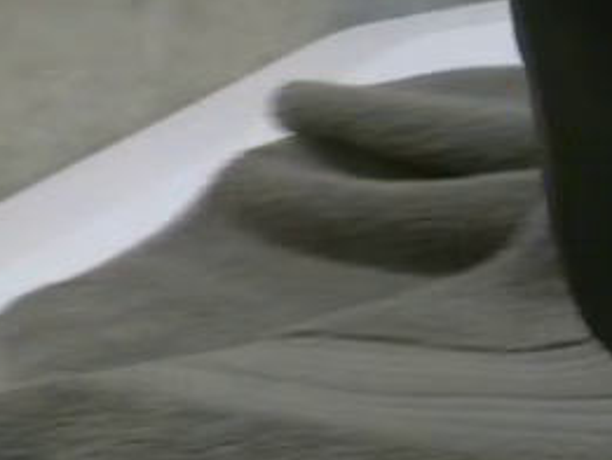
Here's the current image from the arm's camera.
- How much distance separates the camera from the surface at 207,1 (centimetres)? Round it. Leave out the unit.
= 86
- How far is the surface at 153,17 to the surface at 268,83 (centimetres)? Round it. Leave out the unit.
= 12
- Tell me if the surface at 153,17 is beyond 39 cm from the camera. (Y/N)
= Y
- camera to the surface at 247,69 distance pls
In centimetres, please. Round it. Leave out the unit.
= 90
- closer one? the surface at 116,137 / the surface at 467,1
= surface at 116,137
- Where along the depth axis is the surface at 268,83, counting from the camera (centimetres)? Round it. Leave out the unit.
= 84
